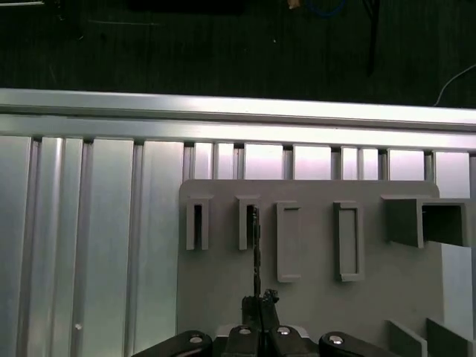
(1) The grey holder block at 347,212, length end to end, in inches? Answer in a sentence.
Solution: I'd say 2.3in.
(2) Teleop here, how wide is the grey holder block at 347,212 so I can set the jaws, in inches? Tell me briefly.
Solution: Maybe 0.8in.
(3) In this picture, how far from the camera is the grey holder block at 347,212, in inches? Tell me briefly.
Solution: Roughly 8.7in from the viewpoint.
